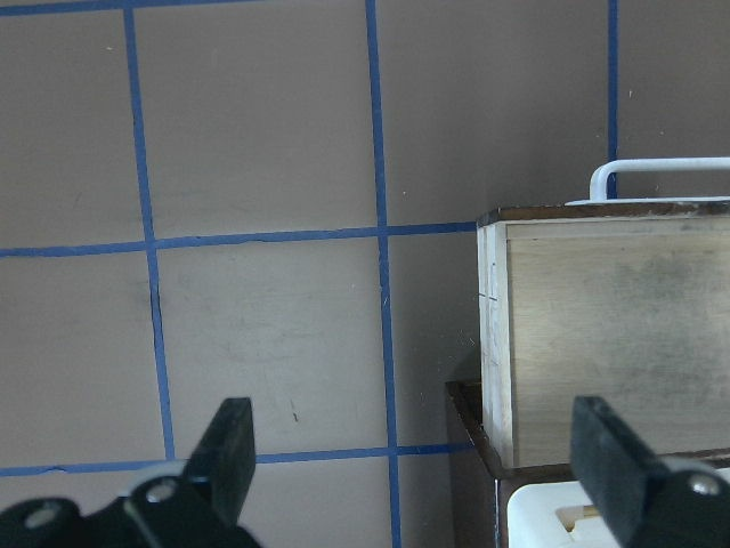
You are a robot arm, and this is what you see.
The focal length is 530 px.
Robot, how far forward along the approach axis is the handle from your fingertips?
A) 53.8 cm
B) 26.3 cm
-> B
Does the end effector have to travel left to line up with the handle?
A) Yes
B) No
-> B
